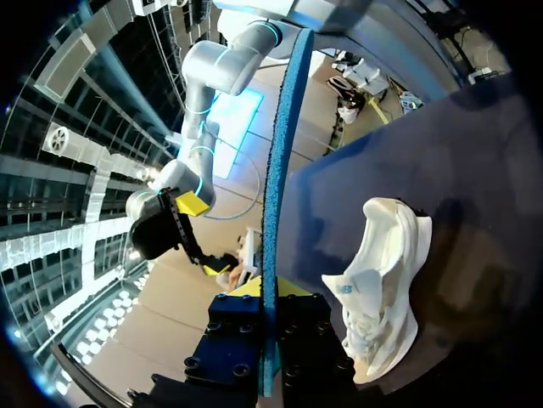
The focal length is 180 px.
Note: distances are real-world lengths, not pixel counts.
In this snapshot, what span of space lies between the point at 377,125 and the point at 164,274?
11.296 feet

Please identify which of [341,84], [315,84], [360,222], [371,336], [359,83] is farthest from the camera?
[315,84]

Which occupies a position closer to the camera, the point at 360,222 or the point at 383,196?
the point at 383,196

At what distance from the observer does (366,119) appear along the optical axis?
1.75 meters

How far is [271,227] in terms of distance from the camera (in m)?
0.07

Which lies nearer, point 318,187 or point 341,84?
point 318,187

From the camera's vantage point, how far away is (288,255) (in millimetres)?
702

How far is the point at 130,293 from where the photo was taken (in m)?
4.41

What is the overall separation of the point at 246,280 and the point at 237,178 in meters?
1.23

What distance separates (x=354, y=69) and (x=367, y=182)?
1.95 metres

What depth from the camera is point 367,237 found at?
24.4 centimetres

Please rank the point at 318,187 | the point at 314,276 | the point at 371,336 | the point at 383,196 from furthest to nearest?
the point at 318,187 → the point at 314,276 → the point at 383,196 → the point at 371,336

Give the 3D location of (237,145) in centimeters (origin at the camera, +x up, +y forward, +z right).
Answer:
(68.0, 184.9, -35.9)

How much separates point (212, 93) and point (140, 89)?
4.87 meters

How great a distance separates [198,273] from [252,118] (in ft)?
7.56

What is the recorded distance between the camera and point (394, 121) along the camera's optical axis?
1.146 ft

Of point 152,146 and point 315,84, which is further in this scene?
point 152,146

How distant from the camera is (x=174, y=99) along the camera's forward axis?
4.65 meters

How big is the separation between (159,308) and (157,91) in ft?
17.86

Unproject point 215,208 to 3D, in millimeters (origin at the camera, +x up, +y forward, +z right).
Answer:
(-4, 2342, -729)

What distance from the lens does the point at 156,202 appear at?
0.992 ft

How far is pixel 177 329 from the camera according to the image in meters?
1.72

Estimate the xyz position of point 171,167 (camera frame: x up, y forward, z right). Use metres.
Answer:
(0.103, 0.391, -0.245)
